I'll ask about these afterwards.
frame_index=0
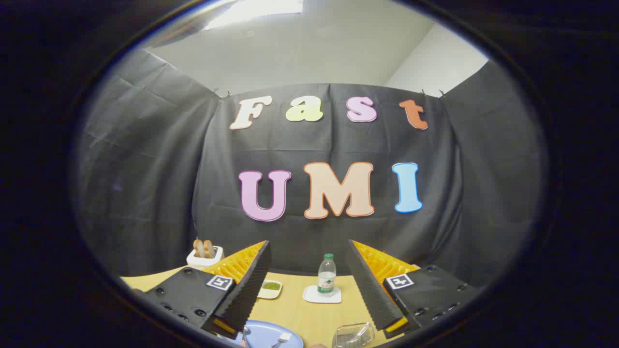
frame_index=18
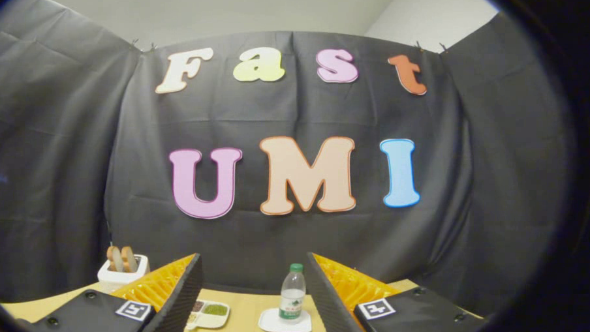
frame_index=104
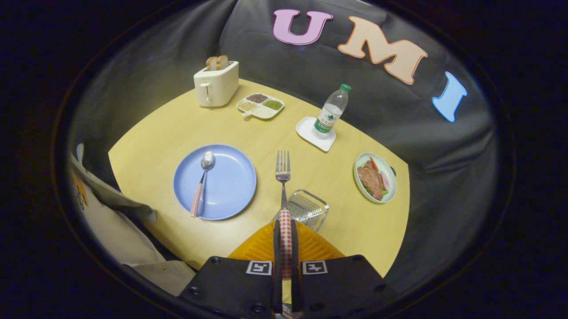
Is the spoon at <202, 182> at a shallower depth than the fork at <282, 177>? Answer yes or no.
No.
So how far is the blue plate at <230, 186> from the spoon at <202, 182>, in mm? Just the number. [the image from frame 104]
73
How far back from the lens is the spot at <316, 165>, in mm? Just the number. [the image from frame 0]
807
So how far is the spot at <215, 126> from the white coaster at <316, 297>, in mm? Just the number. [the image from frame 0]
1257
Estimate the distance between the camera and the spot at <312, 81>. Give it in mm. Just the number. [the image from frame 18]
861
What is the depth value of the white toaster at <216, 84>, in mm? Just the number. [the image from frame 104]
374
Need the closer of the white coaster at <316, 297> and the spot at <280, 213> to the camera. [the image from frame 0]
white coaster at <316, 297>
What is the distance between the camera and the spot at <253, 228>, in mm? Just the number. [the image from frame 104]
297
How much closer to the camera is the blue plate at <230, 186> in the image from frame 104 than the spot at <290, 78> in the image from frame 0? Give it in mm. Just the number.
1353
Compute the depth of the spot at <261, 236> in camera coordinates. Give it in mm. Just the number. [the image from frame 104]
109
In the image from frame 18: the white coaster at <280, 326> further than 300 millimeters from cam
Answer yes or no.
Yes.
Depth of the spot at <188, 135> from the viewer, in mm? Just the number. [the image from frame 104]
392
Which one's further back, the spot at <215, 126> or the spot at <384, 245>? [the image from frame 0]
spot at <215, 126>
